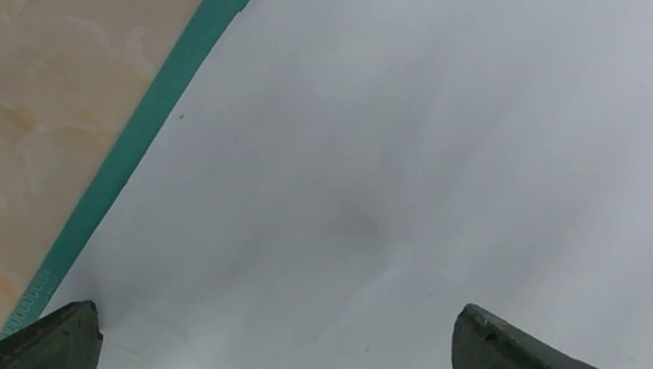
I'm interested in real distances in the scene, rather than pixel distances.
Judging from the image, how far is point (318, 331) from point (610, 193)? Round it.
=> 10 cm
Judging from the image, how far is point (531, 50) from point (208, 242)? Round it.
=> 10 cm
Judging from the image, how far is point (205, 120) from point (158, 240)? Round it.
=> 3 cm
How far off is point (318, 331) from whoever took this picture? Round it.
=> 17 cm
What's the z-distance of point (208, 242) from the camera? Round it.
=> 15 cm
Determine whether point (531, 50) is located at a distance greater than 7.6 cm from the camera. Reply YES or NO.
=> YES
